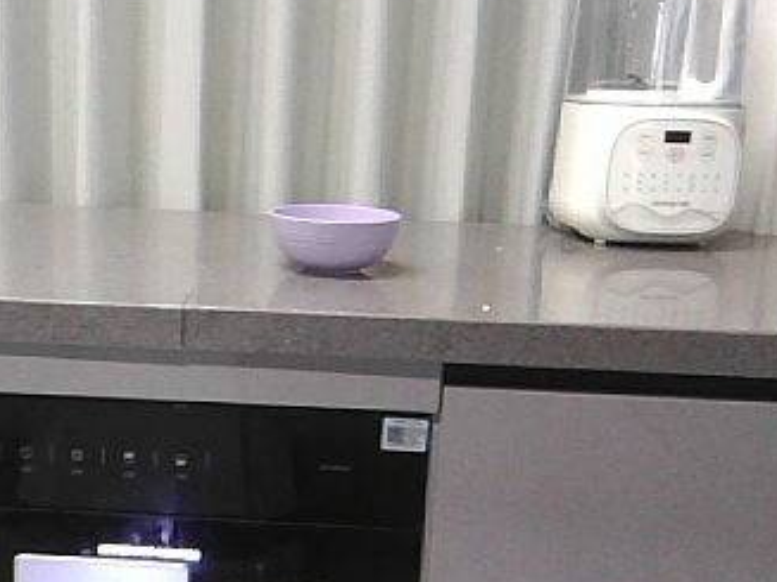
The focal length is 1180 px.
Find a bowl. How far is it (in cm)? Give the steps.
Pixel: (324, 238)
Edges: (276, 238), (393, 238)
Size in pixels = 393 - 276 = 117 px
Real size ≈ 11.3 cm
Depth = focal length · real size / size in pixels = 1180 · 11.3 / 117 = 114.0 cm
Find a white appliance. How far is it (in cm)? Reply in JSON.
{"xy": [652, 110], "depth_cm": 134.0}
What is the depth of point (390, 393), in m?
1.016
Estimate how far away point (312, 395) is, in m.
1.021
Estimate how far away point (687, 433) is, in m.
1.002
